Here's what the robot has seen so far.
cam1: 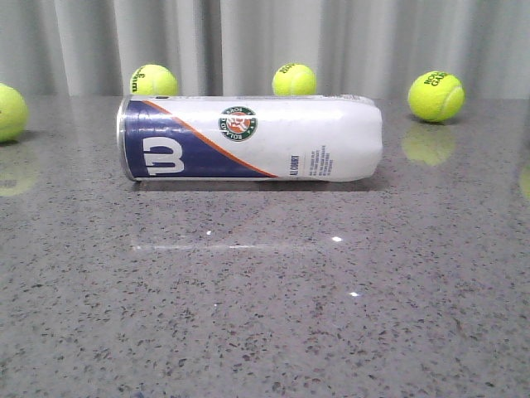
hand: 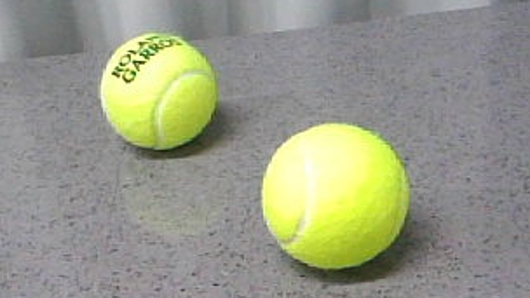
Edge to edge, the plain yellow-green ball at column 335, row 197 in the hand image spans 3 inches.
